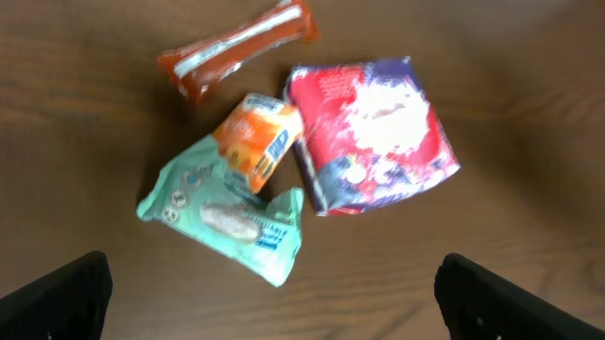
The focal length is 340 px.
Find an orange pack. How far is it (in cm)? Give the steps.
Position in the image: (260, 130)
Edge pixels: (229, 117), (281, 156)
Apparent size = √((281 − 229)² + (156 − 117)²) = 65 px
Physical size ≈ 5.0 cm
Distance from the camera = focal length × physical size / apparent size = 340 × 5.0 / 65 = 26.2 cm
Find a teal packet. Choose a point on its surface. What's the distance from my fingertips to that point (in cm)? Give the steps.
Where the fingertips would meet: at (268, 272), depth ≈ 9.5 cm
Teal packet: at (249, 228), depth ≈ 23.0 cm
Forward = object depth − fingertip depth = 23.0 − 9.5 = 13.5 cm
Right of the fingertips ≈ -1.4 cm
Down from the fingertips ≈ 1.8 cm
Total distance = √(forward² + right² + down²) = √(13.5² + (-1.4)² + 1.8²) = 13.7 cm
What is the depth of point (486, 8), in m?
0.503
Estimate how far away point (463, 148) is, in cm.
39.0
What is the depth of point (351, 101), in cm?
27.5
